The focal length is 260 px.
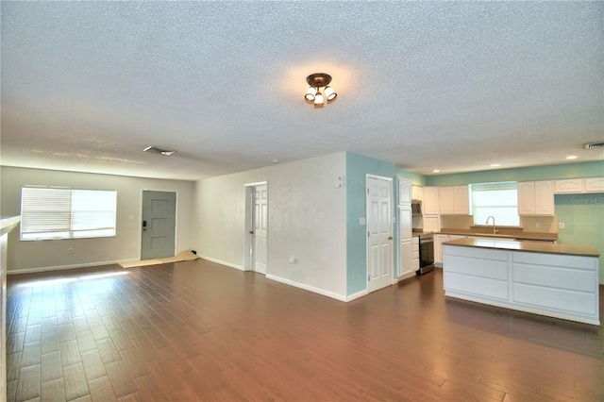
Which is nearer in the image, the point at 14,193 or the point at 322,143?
the point at 322,143

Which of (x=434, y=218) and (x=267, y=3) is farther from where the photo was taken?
(x=434, y=218)

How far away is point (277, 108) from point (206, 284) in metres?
4.11

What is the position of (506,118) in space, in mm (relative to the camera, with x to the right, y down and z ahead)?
(2161, -873, 2787)

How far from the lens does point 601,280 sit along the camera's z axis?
16.6 feet

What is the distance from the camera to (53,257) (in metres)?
6.39

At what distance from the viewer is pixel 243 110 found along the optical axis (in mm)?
2605

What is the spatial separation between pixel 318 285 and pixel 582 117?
13.3 ft

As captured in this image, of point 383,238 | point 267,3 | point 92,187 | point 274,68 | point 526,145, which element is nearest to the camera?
point 267,3

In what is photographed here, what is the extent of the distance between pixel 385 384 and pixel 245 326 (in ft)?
5.94

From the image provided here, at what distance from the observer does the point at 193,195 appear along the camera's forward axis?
866cm

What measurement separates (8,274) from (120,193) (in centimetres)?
277

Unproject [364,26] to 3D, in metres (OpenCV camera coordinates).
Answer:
(0.33, -0.93, 1.40)

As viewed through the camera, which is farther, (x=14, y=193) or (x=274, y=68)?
(x=14, y=193)

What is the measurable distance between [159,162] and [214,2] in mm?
4839

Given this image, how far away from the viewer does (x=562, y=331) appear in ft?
10.5

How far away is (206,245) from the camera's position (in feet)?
26.3

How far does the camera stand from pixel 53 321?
3.48 metres

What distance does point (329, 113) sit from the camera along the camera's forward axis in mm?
2688

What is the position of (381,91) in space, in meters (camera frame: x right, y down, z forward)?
(0.66, -0.90, 2.17)

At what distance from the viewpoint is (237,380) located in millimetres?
2291

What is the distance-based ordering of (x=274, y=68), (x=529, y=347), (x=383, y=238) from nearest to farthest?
1. (x=274, y=68)
2. (x=529, y=347)
3. (x=383, y=238)

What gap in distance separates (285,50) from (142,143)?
3184 mm
